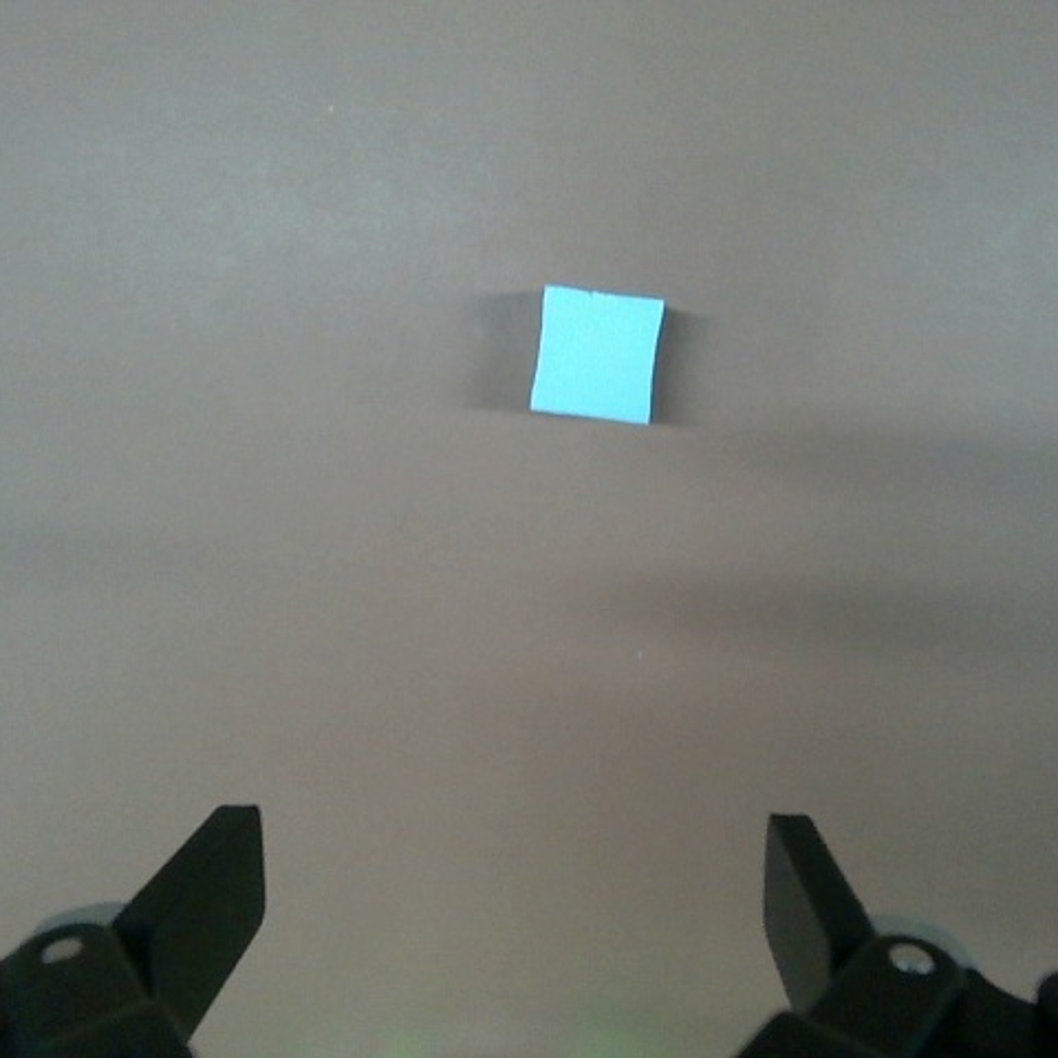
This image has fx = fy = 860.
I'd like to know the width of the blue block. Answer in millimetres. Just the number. 55
